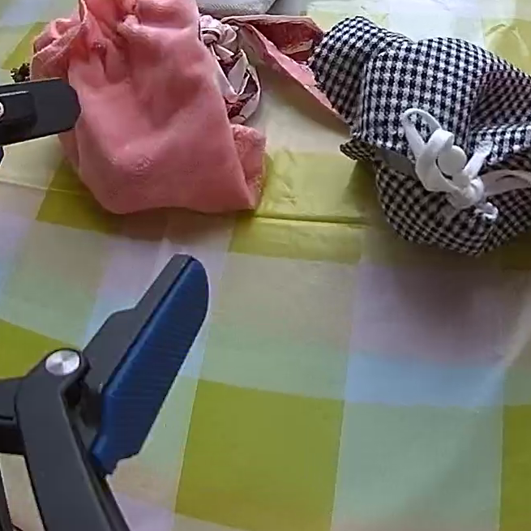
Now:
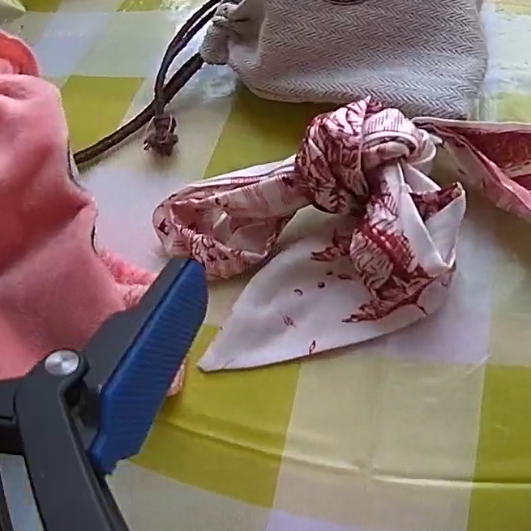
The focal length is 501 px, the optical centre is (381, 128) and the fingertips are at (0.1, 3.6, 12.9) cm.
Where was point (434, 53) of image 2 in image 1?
out of view
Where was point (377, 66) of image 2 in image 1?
out of view
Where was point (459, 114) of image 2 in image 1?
[255, 13]
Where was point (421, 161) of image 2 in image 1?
[225, 43]
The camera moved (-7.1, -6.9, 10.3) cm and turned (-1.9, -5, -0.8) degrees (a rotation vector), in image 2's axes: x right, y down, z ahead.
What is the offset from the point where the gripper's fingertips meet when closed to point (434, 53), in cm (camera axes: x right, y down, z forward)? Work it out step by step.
Match in image 1: out of view, so can't triangulate
Depth ≈ 18.1 cm
Right of the camera = (x - centre x) * depth / focal length = (434 - 381) * 18.1 / 501 = 1.9 cm
Down from the camera = (y - centre y) * depth / focal length = (53 - 128) * 18.1 / 501 = -2.7 cm
Offset = (right, down, depth) - fingertips = (1.9, -2.7, 18.1) - (0.1, 3.6, 12.9) = (1.8, -6.3, 5.2) cm
Between the fingers? no
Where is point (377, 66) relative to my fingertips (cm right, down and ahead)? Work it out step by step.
Match in image 1: out of view, so can't triangulate
Depth ≈ 18.4 cm
Right of the camera = (x - centre x) * depth / focal length = (377 - 381) * 18.4 / 501 = -0.1 cm
Down from the camera = (y - centre y) * depth / focal length = (66 - 128) * 18.4 / 501 = -2.3 cm
Offset = (right, down, depth) - fingertips = (-0.1, -2.3, 18.4) - (0.1, 3.6, 12.9) = (-0.2, -5.9, 5.5) cm
Between the fingers? no
